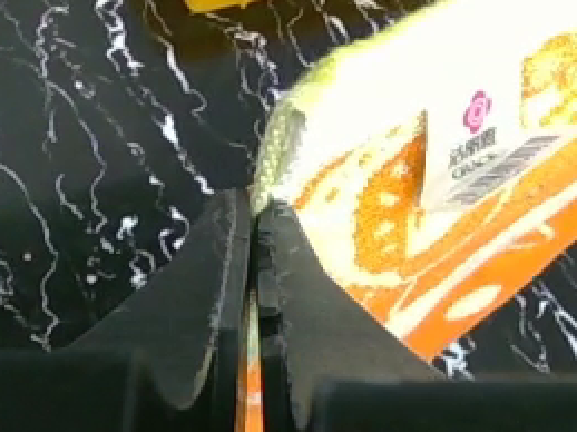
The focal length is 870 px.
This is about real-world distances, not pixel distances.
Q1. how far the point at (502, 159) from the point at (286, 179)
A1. 65 mm

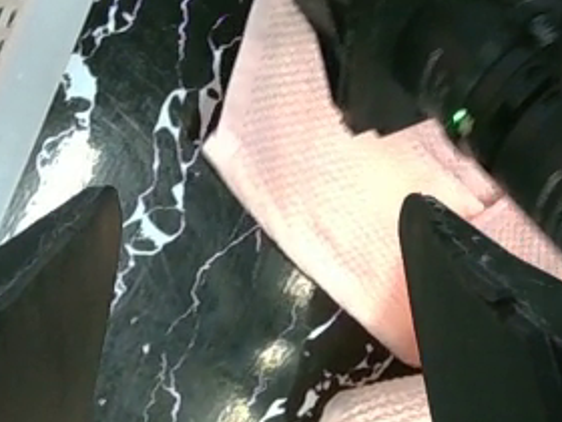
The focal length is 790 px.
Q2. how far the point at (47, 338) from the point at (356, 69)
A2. 192 mm

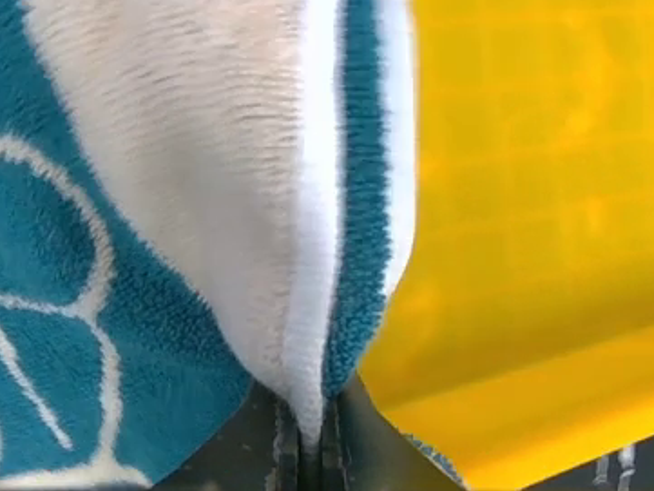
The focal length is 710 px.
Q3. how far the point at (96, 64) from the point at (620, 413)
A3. 194 mm

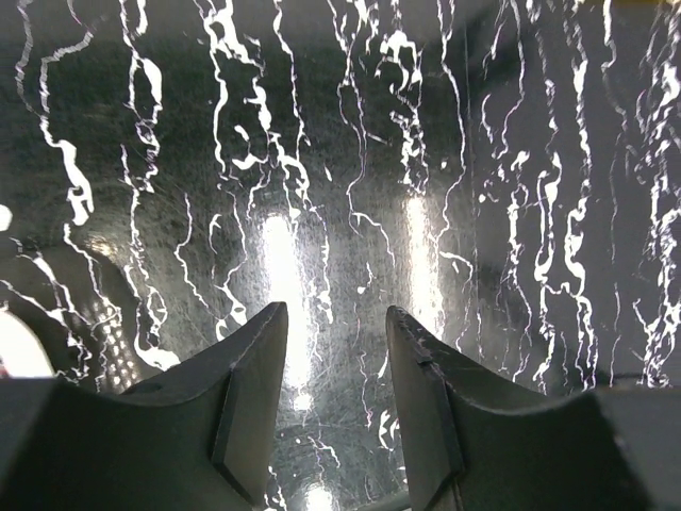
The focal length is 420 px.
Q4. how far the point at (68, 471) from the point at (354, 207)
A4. 299 mm

